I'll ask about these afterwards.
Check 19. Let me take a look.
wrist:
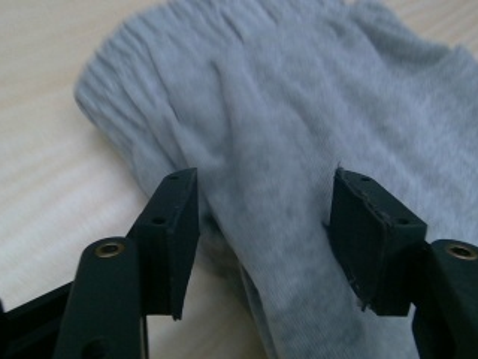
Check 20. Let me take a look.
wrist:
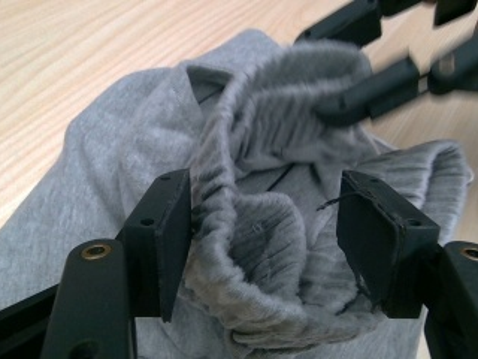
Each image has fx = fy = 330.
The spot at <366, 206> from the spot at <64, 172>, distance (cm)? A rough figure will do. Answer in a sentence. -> They're about 15 cm apart.
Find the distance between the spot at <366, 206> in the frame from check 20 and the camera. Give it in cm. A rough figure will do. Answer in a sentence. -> It's 8 cm away.
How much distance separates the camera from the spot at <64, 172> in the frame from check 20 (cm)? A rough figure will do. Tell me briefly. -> 16 cm or so.
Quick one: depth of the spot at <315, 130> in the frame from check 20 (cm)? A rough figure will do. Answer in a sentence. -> Its depth is about 16 cm.
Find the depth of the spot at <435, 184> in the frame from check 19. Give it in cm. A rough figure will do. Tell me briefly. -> 17 cm from the camera.
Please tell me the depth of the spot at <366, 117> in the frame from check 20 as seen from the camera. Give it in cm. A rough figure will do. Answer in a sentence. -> That's 13 cm.
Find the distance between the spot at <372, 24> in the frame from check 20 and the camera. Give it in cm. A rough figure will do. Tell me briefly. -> 14 cm, roughly.
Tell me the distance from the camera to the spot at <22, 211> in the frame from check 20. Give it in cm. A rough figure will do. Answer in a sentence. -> The depth is 15 cm.
